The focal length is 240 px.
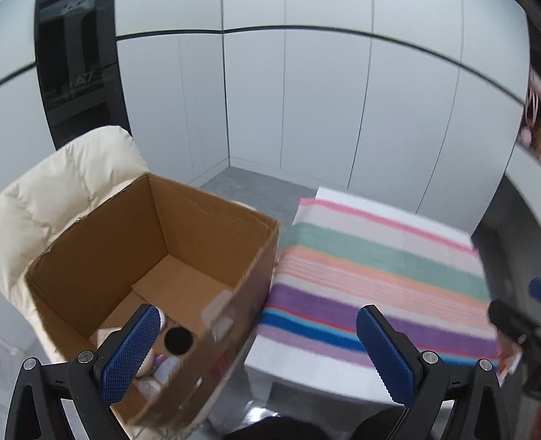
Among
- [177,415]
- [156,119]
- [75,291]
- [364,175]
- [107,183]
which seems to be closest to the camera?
[177,415]

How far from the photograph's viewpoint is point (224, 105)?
1.458 metres

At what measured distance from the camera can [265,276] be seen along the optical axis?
33.8cm

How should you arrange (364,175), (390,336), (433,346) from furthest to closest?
(364,175) → (433,346) → (390,336)

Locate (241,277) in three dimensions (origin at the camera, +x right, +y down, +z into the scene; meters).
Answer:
(-0.055, 0.108, 0.429)

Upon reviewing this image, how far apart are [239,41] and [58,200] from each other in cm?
133.8

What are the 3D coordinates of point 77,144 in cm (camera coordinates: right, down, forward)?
(-47.1, -20.3, 41.2)

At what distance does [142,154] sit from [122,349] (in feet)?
3.909

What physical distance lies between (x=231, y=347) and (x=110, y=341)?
26.8 centimetres

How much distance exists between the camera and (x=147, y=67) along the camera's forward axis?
82.2cm

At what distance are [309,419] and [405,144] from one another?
1318 mm

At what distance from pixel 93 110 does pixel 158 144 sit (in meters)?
0.438

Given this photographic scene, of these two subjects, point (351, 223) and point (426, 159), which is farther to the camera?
point (426, 159)

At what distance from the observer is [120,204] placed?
1.139 feet

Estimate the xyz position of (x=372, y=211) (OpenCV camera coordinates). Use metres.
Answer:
(0.290, -0.028, 0.622)

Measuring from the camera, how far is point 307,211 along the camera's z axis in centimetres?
60.3

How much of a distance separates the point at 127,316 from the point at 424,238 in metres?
0.745

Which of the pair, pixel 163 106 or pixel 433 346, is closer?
pixel 433 346

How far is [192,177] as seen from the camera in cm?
143.8

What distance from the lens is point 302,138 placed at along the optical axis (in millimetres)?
1370

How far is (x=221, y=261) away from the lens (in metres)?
0.431

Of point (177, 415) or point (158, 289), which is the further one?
point (158, 289)

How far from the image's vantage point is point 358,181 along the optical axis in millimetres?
1349
